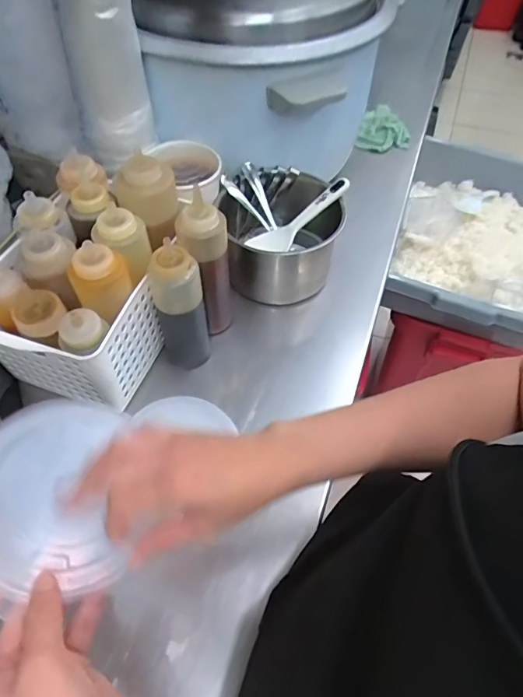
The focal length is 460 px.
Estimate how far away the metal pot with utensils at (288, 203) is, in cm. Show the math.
Edge pixels: (282, 168), (282, 306)
Actual span ≈ 20.1 cm
Span in pixels = 306 - 168 = 138 px
Depth = focal length × actual span / span in pixels = 460 × 20.1 / 138 = 67.0 cm
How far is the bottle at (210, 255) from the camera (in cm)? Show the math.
Edge pixels: (185, 205), (227, 328)
Actual span ≈ 16.1 cm
Span in pixels = √((227 - 185)² + (328 - 205)²) = 130 px
Depth = focal length × actual span / span in pixels = 460 × 16.1 / 130 = 57.0 cm
